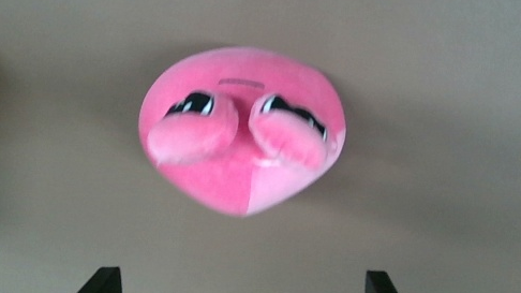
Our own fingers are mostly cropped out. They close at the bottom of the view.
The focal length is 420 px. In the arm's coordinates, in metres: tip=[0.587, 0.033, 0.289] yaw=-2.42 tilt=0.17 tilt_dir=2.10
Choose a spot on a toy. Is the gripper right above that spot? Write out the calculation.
Toy: pixel (242, 125)
Where the gripper would land: (263, 161)
Gap right in the image: about -0.013 m
Gap up in the image: about 0.028 m
Image right, in the arm's axes = (cos(yaw), sin(yaw)) = (cos(-2.42), sin(-2.42)) = (-0.751, -0.661)
Image up, in the arm's axes = (-sin(yaw), cos(yaw)) = (0.661, -0.751)
Move = gap right * image right + gap up * image up = -0.013 * (-0.751, -0.661) + 0.028 * (0.661, -0.751) = (0.028, -0.012) m
New position = tip + move = (0.587, 0.033) + (0.028, -0.012) = (0.615, 0.021) m
Length of the move = sqrt(0.028^2 + (-0.012)^2) = 0.030 m
Lined up (within 0.02 m)? 0.030 >= 0.02, so no
